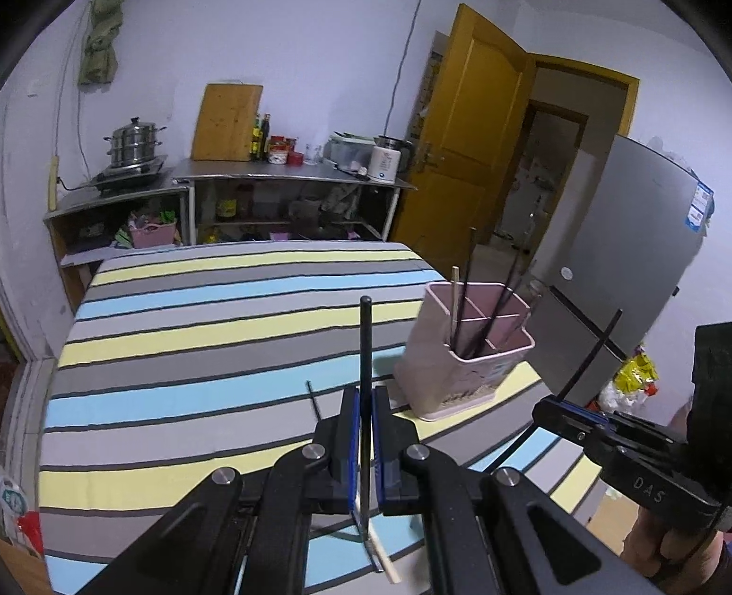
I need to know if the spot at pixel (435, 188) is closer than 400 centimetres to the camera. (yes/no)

yes

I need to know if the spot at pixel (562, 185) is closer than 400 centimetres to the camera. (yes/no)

yes

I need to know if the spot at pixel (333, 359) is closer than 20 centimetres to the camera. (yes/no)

no

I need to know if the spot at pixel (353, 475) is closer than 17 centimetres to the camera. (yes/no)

yes

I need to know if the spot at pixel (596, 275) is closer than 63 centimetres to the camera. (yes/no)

no

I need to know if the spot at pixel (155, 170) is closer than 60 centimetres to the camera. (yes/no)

no

